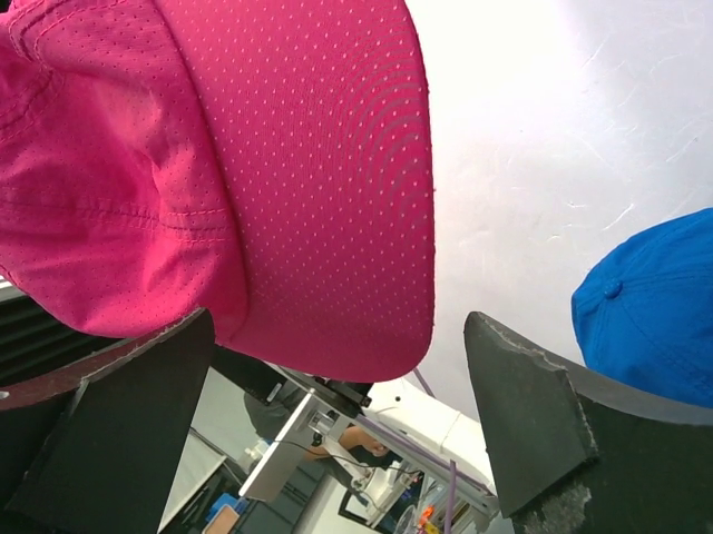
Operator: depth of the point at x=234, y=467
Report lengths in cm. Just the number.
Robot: 358.5
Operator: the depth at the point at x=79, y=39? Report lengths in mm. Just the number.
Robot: 144
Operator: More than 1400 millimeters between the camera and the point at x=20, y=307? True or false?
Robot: True.
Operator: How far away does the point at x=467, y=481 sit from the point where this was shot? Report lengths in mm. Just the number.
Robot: 851
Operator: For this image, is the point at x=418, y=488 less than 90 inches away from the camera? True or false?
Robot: True.
